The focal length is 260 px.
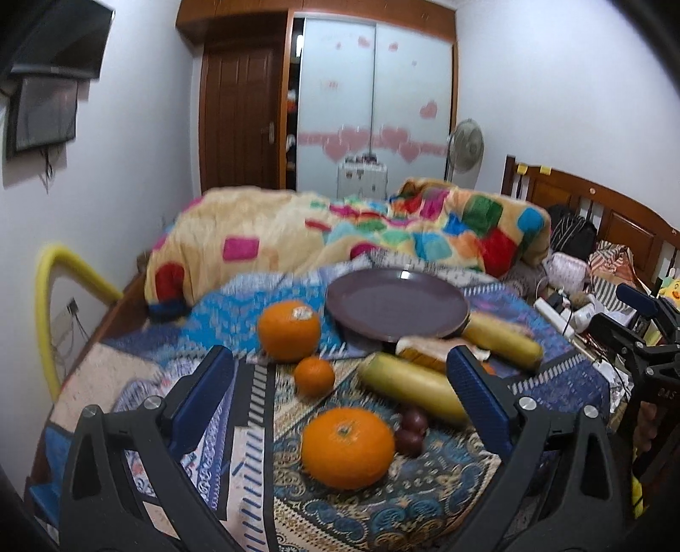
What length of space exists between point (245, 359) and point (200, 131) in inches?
109.49

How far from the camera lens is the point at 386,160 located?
2.070m

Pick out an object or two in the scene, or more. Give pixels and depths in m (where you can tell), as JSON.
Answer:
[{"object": "empty purple plate", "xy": [397, 304], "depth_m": 0.352}, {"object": "bunched colourful quilt", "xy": [349, 231], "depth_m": 0.647}, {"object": "big orange", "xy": [347, 446], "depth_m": 0.132}, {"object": "wooden headboard", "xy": [603, 212]}, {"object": "yellow padded rail", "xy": [42, 297]}]

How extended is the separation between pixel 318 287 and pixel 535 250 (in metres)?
0.764

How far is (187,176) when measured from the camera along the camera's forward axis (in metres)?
2.195

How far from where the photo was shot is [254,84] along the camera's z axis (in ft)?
6.619

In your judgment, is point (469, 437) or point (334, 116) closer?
point (469, 437)

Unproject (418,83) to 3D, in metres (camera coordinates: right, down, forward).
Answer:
(0.678, -1.667, 1.776)

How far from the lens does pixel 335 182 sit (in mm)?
2086

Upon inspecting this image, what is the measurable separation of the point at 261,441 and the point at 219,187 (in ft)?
9.157

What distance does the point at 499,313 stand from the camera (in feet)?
1.115

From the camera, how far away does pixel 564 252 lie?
83.1 cm

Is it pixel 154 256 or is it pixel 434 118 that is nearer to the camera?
pixel 154 256

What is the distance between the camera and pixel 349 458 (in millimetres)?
126

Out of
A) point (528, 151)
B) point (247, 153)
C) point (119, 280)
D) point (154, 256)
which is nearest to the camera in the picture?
point (154, 256)

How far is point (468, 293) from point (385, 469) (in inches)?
13.06

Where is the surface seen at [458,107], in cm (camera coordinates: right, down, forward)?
(108.4, -153.1, 187.2)

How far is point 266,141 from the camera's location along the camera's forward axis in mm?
2323
